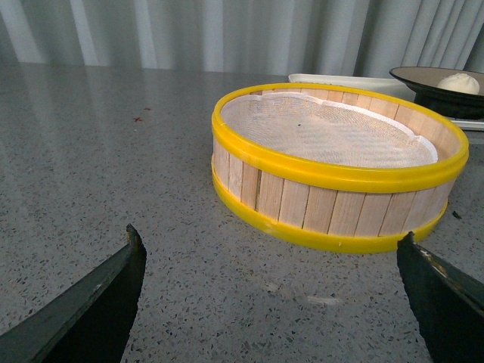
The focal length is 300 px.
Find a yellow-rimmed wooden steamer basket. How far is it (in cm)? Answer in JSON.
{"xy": [316, 204], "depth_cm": 19.4}
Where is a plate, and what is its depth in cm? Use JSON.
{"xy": [451, 103], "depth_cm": 40.3}
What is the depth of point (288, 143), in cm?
29.5
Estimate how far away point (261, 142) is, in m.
0.289
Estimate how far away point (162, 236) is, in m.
0.216
